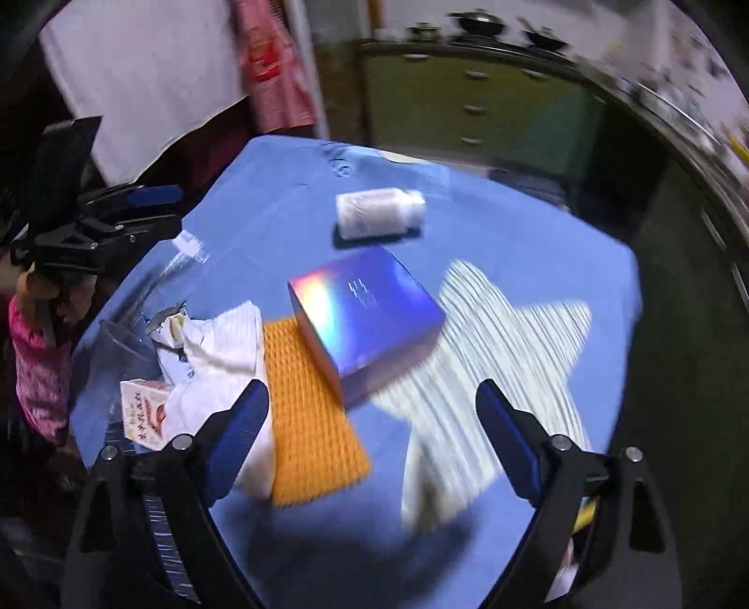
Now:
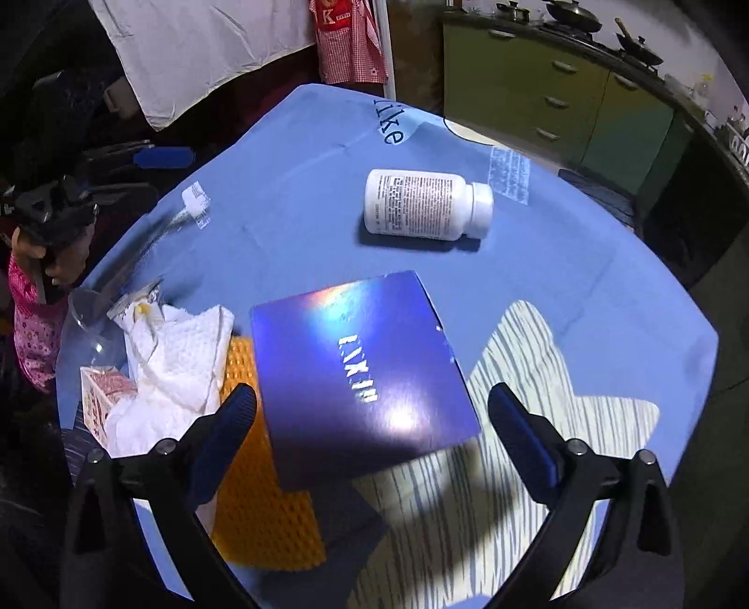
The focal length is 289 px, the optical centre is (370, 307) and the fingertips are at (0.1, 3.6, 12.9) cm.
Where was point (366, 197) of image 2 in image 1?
[338, 214]
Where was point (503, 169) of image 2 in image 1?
[427, 178]
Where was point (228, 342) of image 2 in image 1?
[261, 324]
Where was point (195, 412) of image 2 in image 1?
[248, 374]
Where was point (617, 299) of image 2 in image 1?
[531, 244]
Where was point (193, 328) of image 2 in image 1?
[236, 314]
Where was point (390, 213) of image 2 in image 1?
[357, 222]
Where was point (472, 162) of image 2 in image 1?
[404, 177]
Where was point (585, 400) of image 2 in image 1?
[525, 313]
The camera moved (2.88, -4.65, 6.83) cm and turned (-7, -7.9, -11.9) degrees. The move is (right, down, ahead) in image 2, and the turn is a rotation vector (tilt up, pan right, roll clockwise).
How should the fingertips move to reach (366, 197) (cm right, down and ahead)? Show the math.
Same point in image 1: (338, 214)
Lens distortion: small
Corrected for the turn = (338, 214) rotated by (7, 7.9, 11.9) degrees = (402, 173)
Disparity in x = 402 - 366 = 36 px
Pixels from centre = 402 - 370 = 32 px
Depth = (focal length * move right - pixels from centre * move ahead) / disparity = (289 * 2.88 - 32 * 6.83) / 36 = (832.32 - 218.56) / 36 = 613.76 / 36 = 17.0 cm
Right of the camera: about -0.3 cm
Down from the camera: about -6.8 cm
From the fingertips = (right, down, depth) - fingertips = (-0.3, -6.8, 17.0) - (0.1, 3.6, 12.9) = (-0.4, -10.4, 4.1) cm
Is that point where the fingertips would close? no
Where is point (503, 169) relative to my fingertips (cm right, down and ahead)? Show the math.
Same point in image 1: (427, 178)
Lens distortion: too large to triangulate
Depth: about 20.2 cm
Right of the camera: about 11.0 cm
Down from the camera: about -11.4 cm
From the fingertips = (right, down, depth) - fingertips = (11.0, -11.4, 20.2) - (0.1, 3.6, 12.9) = (10.9, -15.0, 7.3) cm
Is that point where the fingertips would close? no
